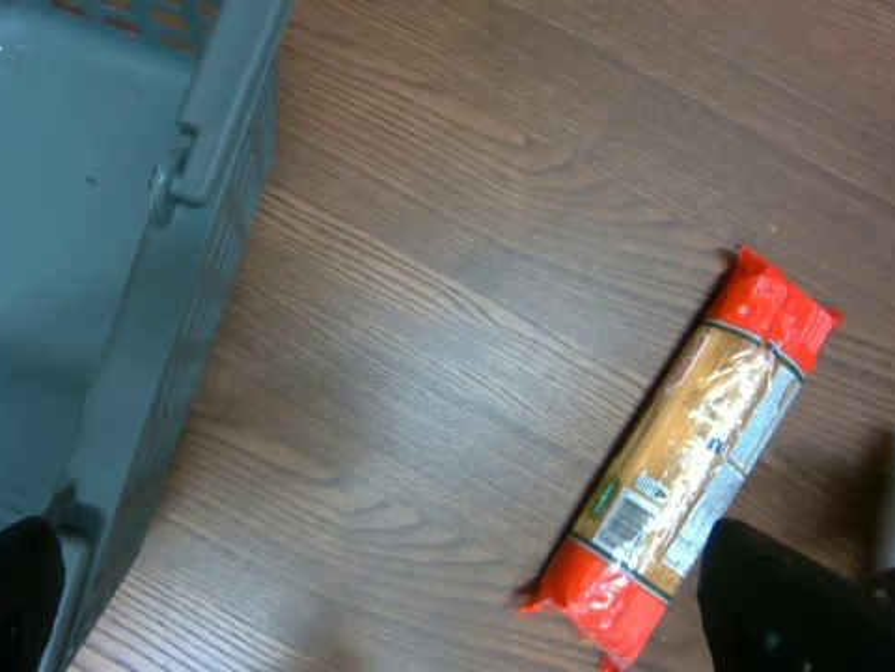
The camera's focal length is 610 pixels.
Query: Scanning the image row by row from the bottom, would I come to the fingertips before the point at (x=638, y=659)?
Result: No.
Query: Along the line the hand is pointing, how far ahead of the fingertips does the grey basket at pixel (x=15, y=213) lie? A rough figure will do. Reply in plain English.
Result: In the pointing direction, the distance still to close between the jaws and the grey basket at pixel (x=15, y=213) is 34 cm.
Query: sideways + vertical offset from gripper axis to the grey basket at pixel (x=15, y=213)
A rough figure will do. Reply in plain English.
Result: To center the grey basket at pixel (x=15, y=213) on the tool axis, the gripper moves 24 cm to the left and 3 cm down.
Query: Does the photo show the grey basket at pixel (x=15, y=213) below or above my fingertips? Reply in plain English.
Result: The grey basket at pixel (x=15, y=213) appears above the fingertips in the photo.
